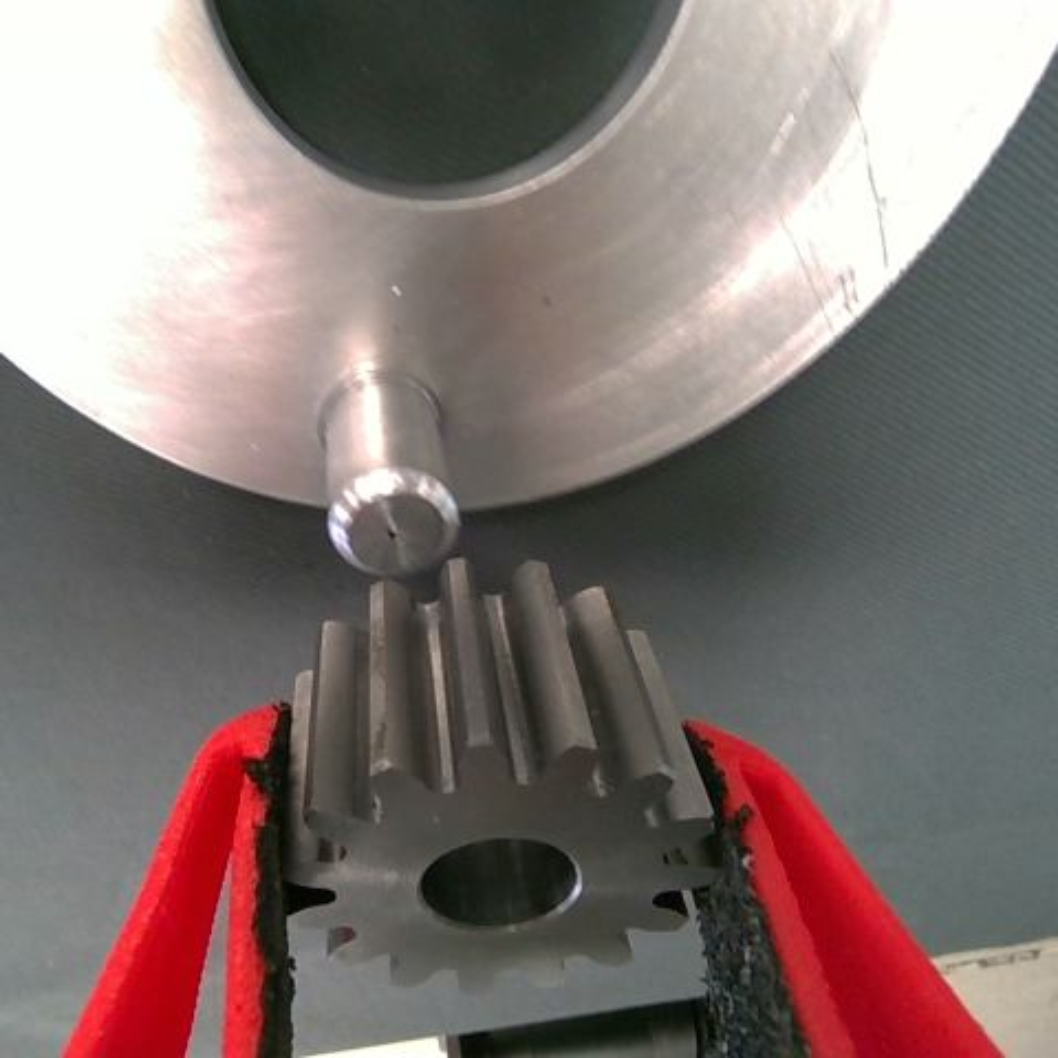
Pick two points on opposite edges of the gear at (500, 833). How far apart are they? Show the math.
True span ≈ 3.9 cm
Edges: (500, 596), (500, 970)
Span in the image = 970 - 596 = 374 px
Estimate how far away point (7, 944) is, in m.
0.191
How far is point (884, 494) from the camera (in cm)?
13.7
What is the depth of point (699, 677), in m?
0.159
